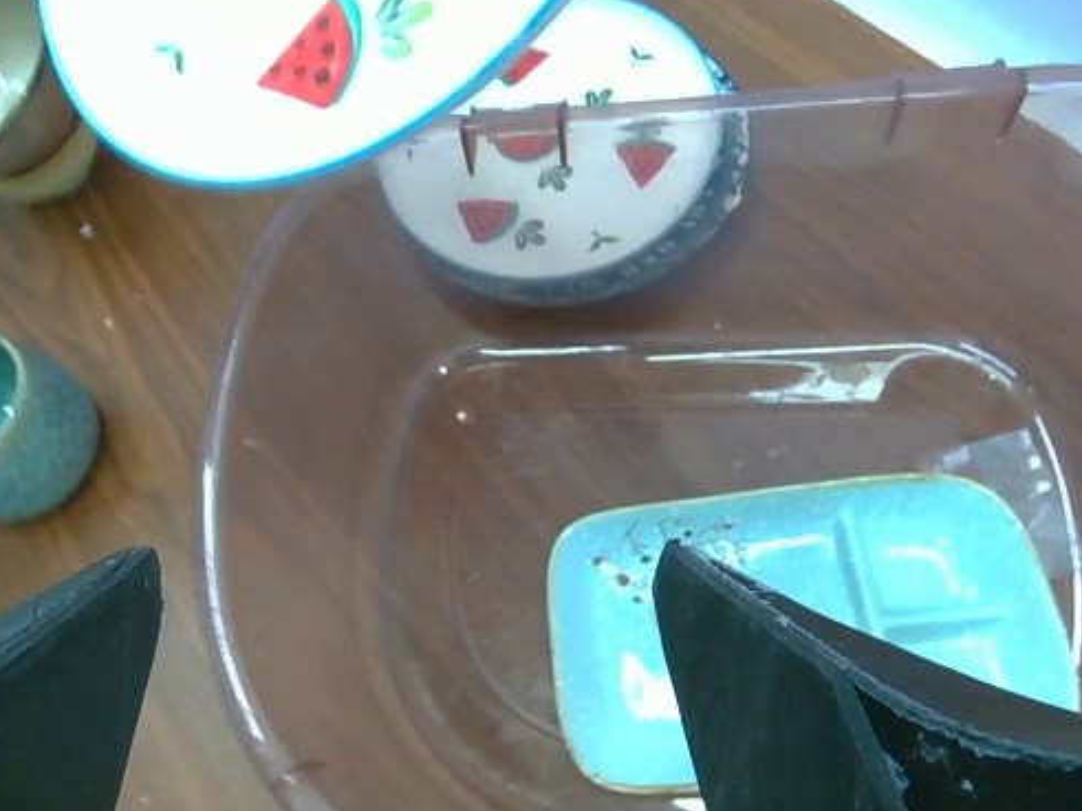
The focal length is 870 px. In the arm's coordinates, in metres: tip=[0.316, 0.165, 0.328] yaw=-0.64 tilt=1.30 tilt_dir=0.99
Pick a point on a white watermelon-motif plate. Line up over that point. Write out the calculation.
White watermelon-motif plate: at (236, 49)
Going straight down, the gripper lands at: (552, 747)
Offset right in the image ≈ -0.053 m
Offset up in the image ≈ 0.156 m
Image right, in the arm's axes = (cos(yaw), sin(yaw)) = (cos(-0.64), sin(-0.64)) = (0.802, -0.597)
Image up, in the arm's axes = (-sin(yaw), cos(yaw)) = (0.597, 0.802)
Move = offset right × image right + offset up × image up = -0.053 × (0.802, -0.597) + 0.156 × (0.597, 0.802) = (0.051, 0.157) m
Goal = tip + move = (0.316, 0.165) + (0.051, 0.157) = (0.367, 0.322) m
Length of the move = √(0.051² + 0.157²) = 0.165 m
Lined up before the move (within 0.02 m)? 0.165 ≥ 0.02, so no
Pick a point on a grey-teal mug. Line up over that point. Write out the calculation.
Grey-teal mug: at (27, 411)
Going straight down, the gripper lands at: (552, 747)
Offset right in the image ≈ -0.272 m
Offset up in the image ≈ 0.176 m
Image right, in the arm's axes = (cos(yaw), sin(yaw)) = (cos(-0.64), sin(-0.64)) = (0.802, -0.597)
Image up, in the arm's axes = (-sin(yaw), cos(yaw)) = (0.597, 0.802)
Move = offset right × image right + offset up × image up = -0.272 × (0.802, -0.597) + 0.176 × (0.597, 0.802) = (-0.113, 0.304) m
Goal = tip + move = (0.316, 0.165) + (-0.113, 0.304) = (0.203, 0.469) m
Length of the move = √((-0.113)² + 0.304²) = 0.324 m
Lined up before the move (within 0.02 m)? 0.324 ≥ 0.02, so no
